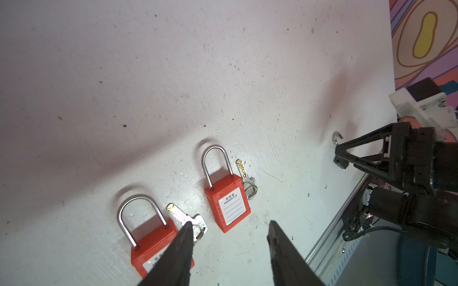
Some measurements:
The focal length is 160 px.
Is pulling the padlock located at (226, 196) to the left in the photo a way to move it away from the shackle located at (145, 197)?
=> no
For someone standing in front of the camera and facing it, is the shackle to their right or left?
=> right
